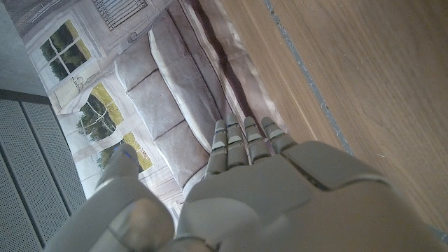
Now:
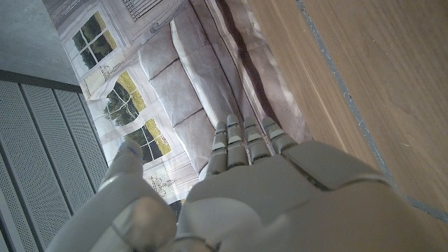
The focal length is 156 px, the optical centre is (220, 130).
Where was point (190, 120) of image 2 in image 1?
[171, 133]
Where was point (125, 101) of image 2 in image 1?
[101, 114]
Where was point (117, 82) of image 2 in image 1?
[92, 95]
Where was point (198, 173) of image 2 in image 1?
[182, 188]
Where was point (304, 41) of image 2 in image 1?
[281, 53]
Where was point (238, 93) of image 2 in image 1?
[220, 103]
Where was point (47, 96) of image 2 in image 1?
[14, 110]
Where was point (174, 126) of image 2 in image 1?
[155, 139]
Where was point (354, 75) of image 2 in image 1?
[329, 87]
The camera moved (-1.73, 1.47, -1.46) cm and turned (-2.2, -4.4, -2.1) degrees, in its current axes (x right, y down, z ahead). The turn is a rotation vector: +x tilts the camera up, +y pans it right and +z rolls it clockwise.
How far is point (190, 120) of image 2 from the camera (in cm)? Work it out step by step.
Match in image 1: (171, 133)
Lens distortion: small
Corrected for the turn = (171, 133) rotated by (2.2, 4.4, 2.1) degrees = (184, 125)
Shift in x = 184 − 190 = -6 px, too small to triangulate
Depth ≈ 57.6 cm
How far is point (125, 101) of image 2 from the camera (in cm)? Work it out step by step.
Match in image 1: (101, 114)
Lens distortion: small
Corrected for the turn = (101, 114) rotated by (2.2, 4.4, 2.1) degrees = (119, 105)
Shift in x = 119 − 125 = -6 px, too small to triangulate
Depth ≈ 67.7 cm
